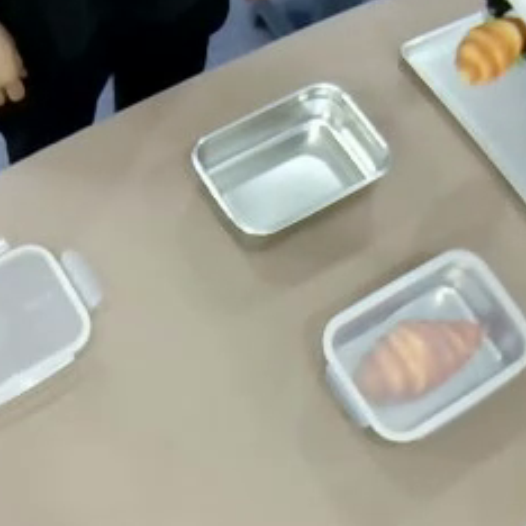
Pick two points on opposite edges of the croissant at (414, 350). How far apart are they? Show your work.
Physical size ≈ 7.0 cm
Edges: (397, 325), (437, 385)
Size in pixels = sqrt((437 - 397)^2 + (385 - 325)^2) = 72 px
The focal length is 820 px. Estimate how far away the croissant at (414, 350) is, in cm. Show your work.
Depth = focal length * physical size / size in pixels = 820 * 7.0 / 72 = 79.7 cm
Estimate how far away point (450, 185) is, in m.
0.85
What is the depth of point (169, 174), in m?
0.85
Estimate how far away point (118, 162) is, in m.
0.85
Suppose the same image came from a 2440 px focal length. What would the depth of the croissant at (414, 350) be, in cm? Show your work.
Depth = focal length * physical size / size in pixels = 2440 * 7.0 / 72 = 237.2 cm
